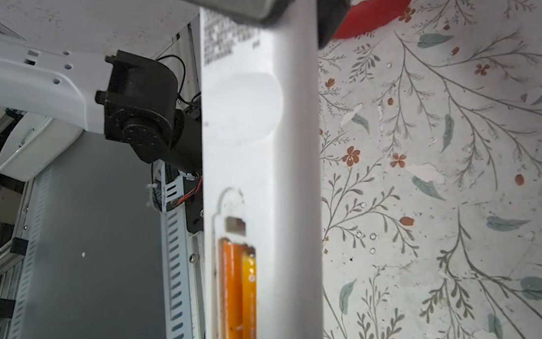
[request] From where the camera stands, is the spot at pixel (313, 319) or the table located at (522, 141) closer?
[reply] spot at pixel (313, 319)
[request] Can you tell if the spot at pixel (349, 158) is more than 80 cm away from the camera?
[reply] No.
[request] Could you check which is nearer to the camera, the spot at pixel (472, 146) or the spot at pixel (80, 180)?
[reply] spot at pixel (472, 146)
[request] Estimate depth: the spot at pixel (30, 203). (Unit: cm) A rough figure will do.
[reply] 74
[request] From where this photo was taken, how far away is the spot at pixel (348, 114) (cm)? A rough figure will do.
[reply] 35
[request] Distance of the spot at pixel (112, 243) from the lens (cm)? A rough figure will do.
[reply] 50
